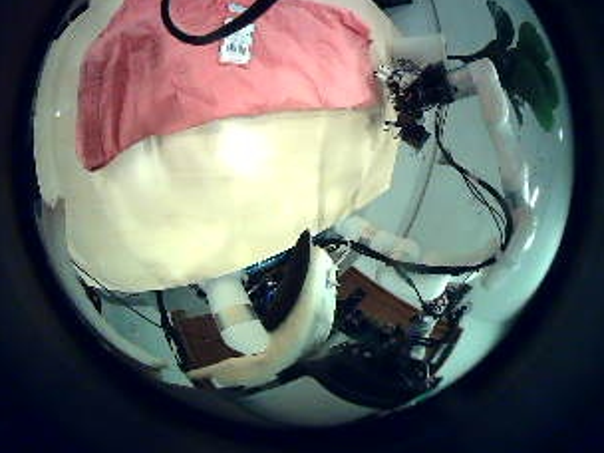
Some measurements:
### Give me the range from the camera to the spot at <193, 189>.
That's 19.3 centimetres.

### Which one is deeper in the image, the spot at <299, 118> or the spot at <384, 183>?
The more distant is the spot at <384, 183>.

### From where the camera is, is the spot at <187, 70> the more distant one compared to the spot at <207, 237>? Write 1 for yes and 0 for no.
0

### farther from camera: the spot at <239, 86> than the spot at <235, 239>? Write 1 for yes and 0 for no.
0

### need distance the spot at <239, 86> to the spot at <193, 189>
Approximately 16.2 centimetres.

